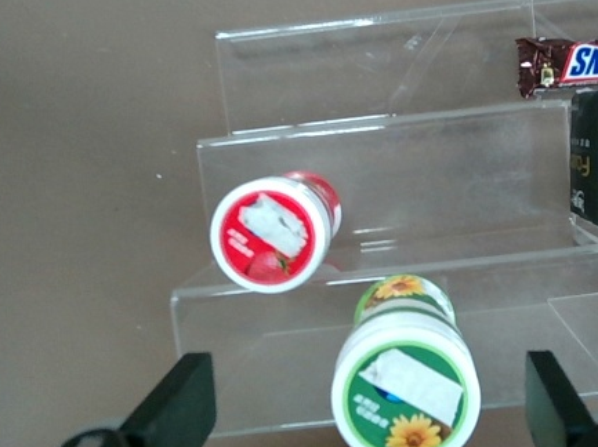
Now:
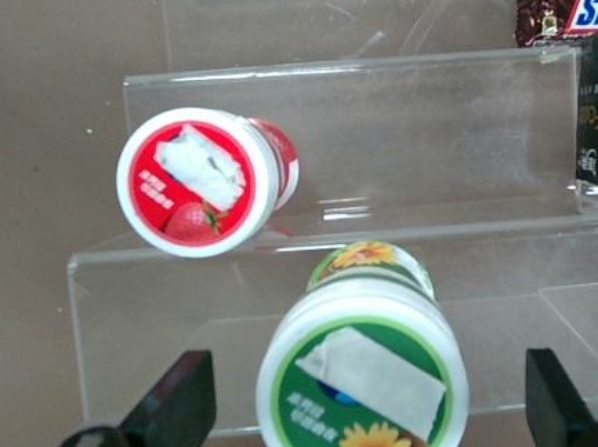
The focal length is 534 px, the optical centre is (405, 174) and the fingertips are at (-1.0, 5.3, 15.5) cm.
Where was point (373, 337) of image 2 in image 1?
[411, 355]
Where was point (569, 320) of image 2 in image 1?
[565, 329]
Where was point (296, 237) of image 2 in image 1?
[344, 272]
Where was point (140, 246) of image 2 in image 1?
[223, 282]
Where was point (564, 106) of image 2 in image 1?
[559, 150]
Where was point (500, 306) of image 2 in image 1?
[508, 322]
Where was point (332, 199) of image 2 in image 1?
[367, 232]
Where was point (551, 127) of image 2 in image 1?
[549, 168]
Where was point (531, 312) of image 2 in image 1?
[533, 327]
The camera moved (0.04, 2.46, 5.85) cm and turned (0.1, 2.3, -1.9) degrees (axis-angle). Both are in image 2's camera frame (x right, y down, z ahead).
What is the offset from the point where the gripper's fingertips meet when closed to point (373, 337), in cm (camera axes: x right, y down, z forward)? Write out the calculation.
Match in image 1: (411, 355)
Lens distortion: small
Without the rotation = (411, 355) rotated by (-0.1, -2.3, 1.9) degrees = (384, 356)
Shift in y = 356 - 337 = 19 px
Pixels from centre = 356 - 174 = 182 px
Depth = (focal length * move down - pixels from centre * move ahead) / shift = (534 * 2.46 - 182 * 5.85) / 19 = (1313.64 - 1064.7) / 19 = 248.94 / 19 = 13.1 cm
Right of the camera = (x - centre x) * depth / focal length = (373 - 405) * 13.1 / 534 = -0.8 cm
Down from the camera = (y - centre y) * depth / focal length = (337 - 174) * 13.1 / 534 = 4.0 cm
From the fingertips = (right, down, depth) - fingertips = (-0.8, 4.0, 13.1) - (-1.0, 5.3, 15.5) = (0.2, -1.3, -2.4) cm
Would the fingertips close on that exact spot? maybe
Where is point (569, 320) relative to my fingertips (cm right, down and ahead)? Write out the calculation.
Match in image 1: (565, 329)
Lens distortion: small
Without the rotation = (565, 329) rotated by (-0.1, -2.3, 1.9) degrees = (537, 333)
Shift in x = 537 - 569 = -32 px
Pixels from centre = 537 - 405 = 132 px
Depth = (focal length * move right - pixels from centre * move ahead) / shift = (534 * 0.04 - 132 * 5.85) / (-32) = (21.36 - 772.2) / (-32) = -750.84 / (-32) = 23.5 cm
Right of the camera = (x - centre x) * depth / focal length = (569 - 405) * 23.5 / 534 = 7.2 cm
Down from the camera = (y - centre y) * depth / focal length = (320 - 174) * 23.5 / 534 = 6.4 cm
From the fingertips = (right, down, depth) - fingertips = (7.2, 6.4, 23.5) - (-1.0, 5.3, 15.5) = (8.2, 1.1, 8.0) cm
Would the fingertips close on that exact spot? no
